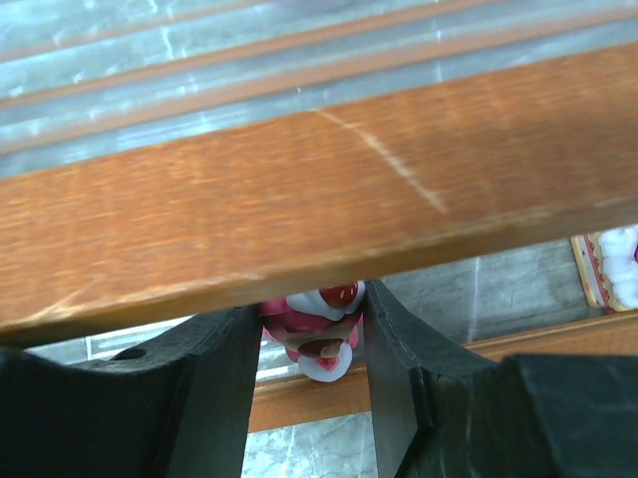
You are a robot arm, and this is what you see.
Operator: whats the distance gripper tips -> the pink toy
In cm, please. Tell me briefly.
Robot: From the fingertips, the distance to the pink toy comes to 2.8 cm.
